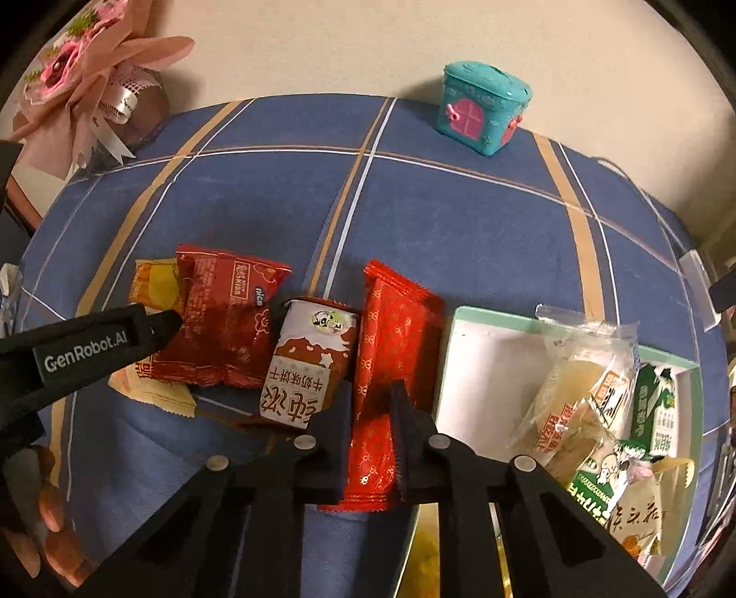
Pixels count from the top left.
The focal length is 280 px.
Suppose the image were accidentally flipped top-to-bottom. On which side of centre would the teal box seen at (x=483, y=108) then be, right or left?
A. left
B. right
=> B
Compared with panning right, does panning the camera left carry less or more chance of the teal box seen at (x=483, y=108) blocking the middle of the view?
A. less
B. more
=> A
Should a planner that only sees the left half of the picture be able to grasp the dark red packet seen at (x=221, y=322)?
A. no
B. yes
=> B
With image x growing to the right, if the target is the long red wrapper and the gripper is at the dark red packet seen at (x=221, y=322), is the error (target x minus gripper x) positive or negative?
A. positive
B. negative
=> A
